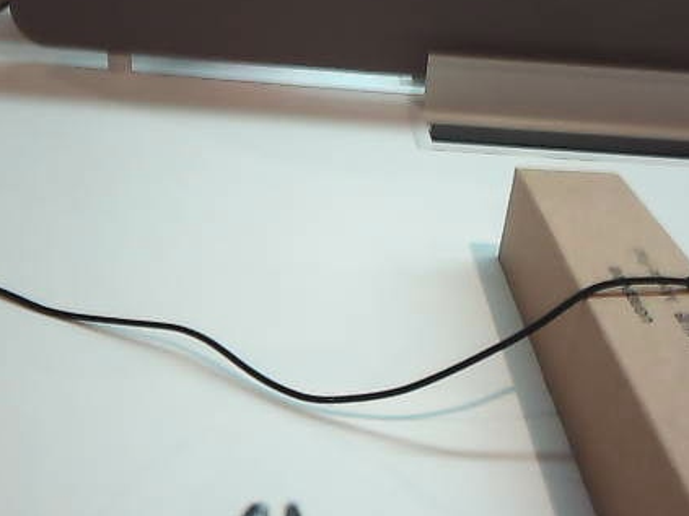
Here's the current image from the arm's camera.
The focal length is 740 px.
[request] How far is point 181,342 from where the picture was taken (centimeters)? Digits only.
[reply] 38.7
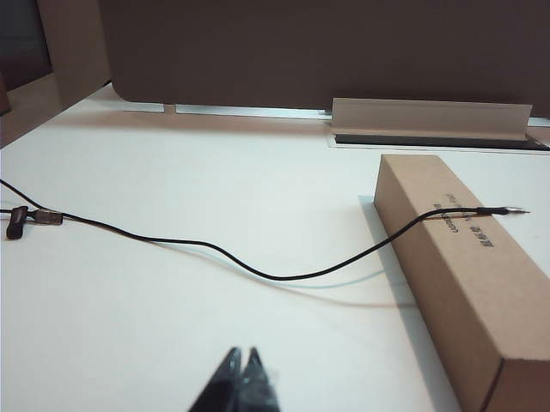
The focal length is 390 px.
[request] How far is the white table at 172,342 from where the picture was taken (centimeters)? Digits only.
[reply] 28.7
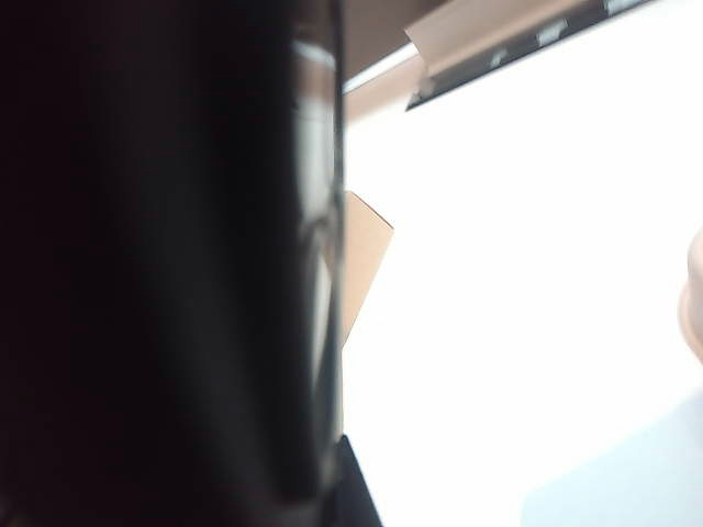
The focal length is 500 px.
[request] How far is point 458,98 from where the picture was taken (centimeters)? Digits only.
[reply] 56.0
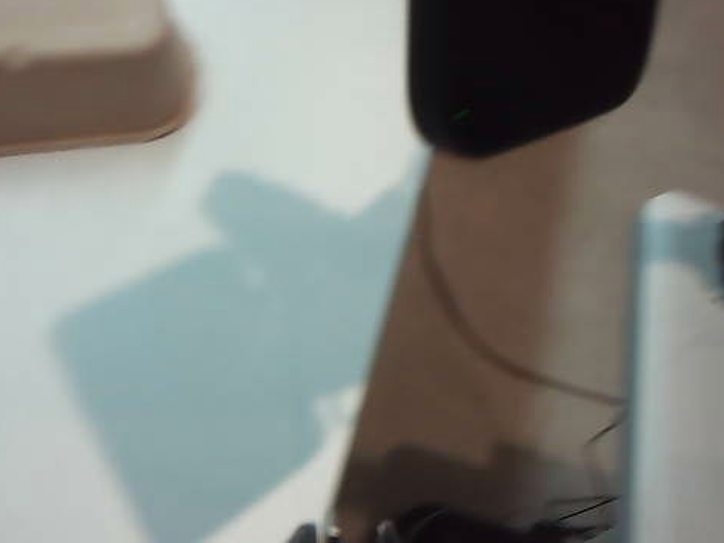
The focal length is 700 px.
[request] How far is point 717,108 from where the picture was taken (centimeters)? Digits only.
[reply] 184.4
